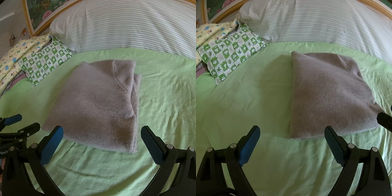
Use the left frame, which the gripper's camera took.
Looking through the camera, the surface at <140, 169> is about 124mm away.
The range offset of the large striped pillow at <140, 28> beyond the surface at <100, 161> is 144mm.
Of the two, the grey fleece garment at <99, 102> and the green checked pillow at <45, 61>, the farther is the green checked pillow.
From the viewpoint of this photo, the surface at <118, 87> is 211mm away.
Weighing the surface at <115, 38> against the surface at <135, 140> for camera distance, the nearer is the surface at <135, 140>.
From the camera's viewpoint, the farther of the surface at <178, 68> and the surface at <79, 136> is the surface at <178, 68>.
